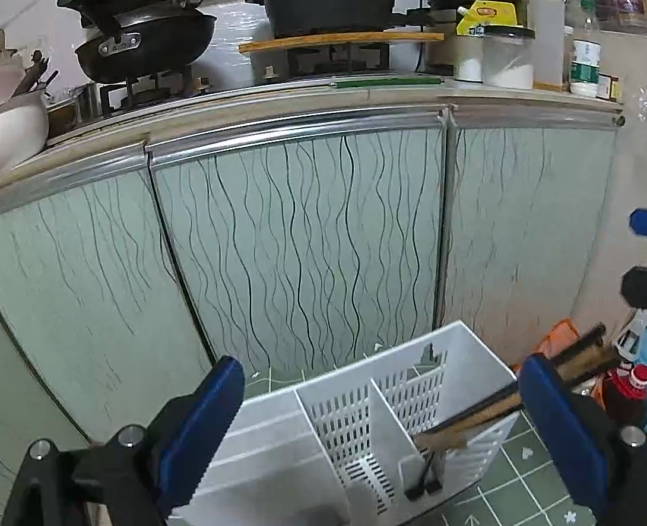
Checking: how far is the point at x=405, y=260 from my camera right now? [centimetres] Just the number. 62.3
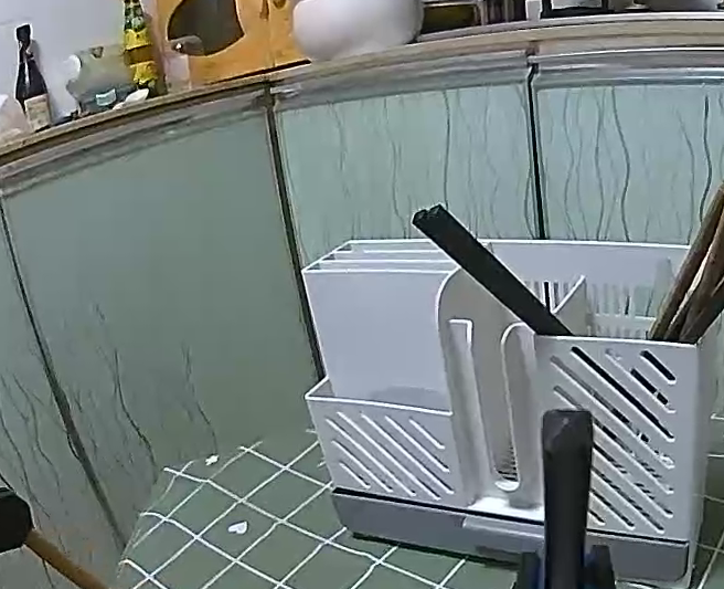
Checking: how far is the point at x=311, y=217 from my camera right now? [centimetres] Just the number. 104.5
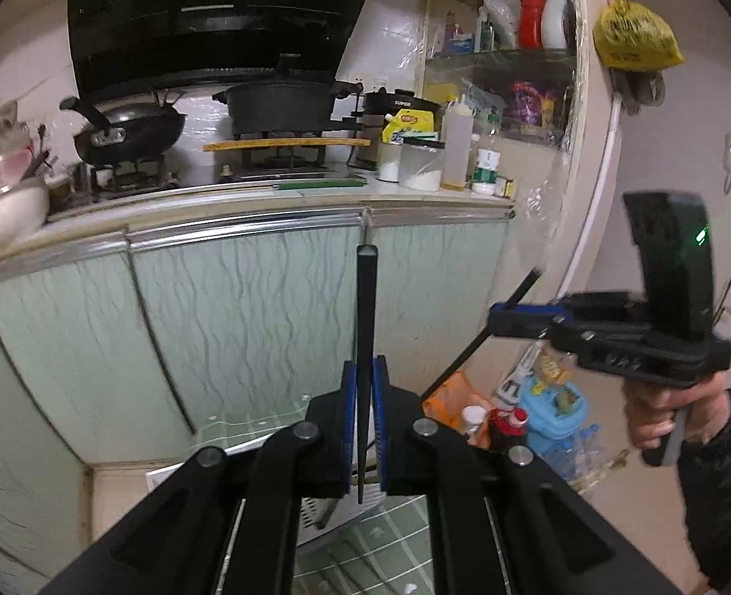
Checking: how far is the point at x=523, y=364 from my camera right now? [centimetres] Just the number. 80.4
